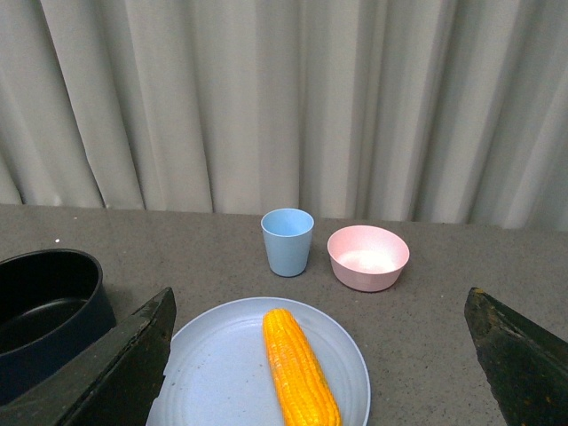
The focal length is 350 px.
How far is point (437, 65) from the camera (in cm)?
55.6
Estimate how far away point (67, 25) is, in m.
0.531
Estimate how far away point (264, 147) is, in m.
0.626
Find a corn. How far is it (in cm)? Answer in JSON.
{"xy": [297, 367], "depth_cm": 34.1}
